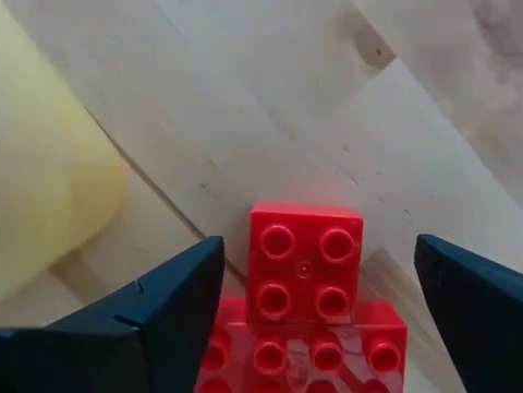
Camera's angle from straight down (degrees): 6
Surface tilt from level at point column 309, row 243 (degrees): 2
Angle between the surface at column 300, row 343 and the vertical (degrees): 84
